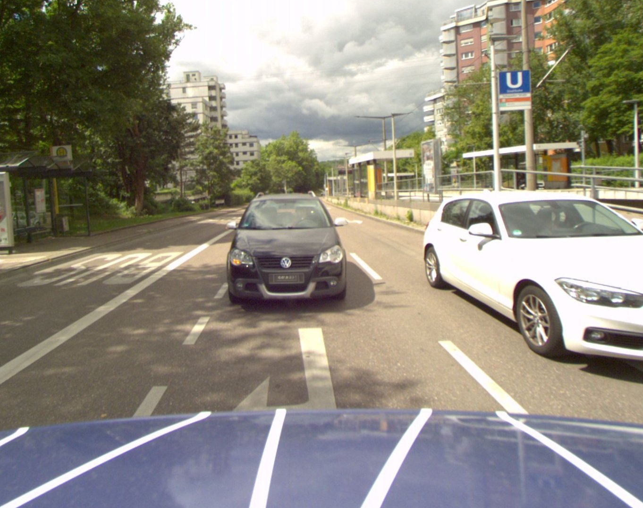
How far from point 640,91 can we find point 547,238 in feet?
156

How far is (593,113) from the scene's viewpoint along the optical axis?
42.6m

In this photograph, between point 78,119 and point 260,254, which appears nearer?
point 260,254

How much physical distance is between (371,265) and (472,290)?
14.3ft

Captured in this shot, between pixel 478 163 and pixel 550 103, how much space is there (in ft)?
33.5

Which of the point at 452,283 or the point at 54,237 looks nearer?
the point at 452,283

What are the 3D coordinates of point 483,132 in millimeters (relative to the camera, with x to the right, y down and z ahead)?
(20056, -15378, 54544)

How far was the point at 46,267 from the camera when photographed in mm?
9417

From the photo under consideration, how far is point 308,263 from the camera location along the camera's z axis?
5.34 m

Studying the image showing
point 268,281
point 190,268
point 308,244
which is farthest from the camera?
point 190,268

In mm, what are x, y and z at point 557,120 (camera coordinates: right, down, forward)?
(24529, -14224, 46118)

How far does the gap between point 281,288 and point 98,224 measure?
20.3 m

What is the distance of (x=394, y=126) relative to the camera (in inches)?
776

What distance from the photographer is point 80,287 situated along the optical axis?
26.1ft

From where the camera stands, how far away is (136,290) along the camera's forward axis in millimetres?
7529

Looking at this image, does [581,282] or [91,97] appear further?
[91,97]

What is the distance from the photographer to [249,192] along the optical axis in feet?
214

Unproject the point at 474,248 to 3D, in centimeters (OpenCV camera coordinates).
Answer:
(162, -9, 486)

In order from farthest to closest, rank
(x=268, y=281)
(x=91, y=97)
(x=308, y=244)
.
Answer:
(x=91, y=97) → (x=308, y=244) → (x=268, y=281)

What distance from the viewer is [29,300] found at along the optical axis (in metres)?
6.91

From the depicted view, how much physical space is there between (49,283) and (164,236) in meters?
8.83

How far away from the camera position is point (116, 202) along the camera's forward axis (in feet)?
96.6

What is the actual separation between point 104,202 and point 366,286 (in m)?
26.2
